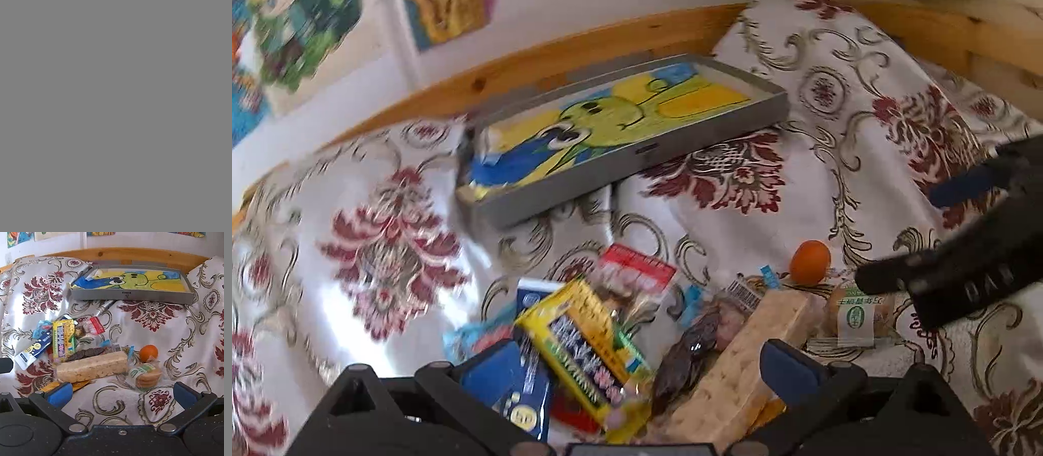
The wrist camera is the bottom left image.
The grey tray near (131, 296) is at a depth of 402 mm.
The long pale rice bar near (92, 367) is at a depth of 254 mm.
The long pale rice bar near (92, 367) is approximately 39 mm in width.
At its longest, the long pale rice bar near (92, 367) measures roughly 124 mm.
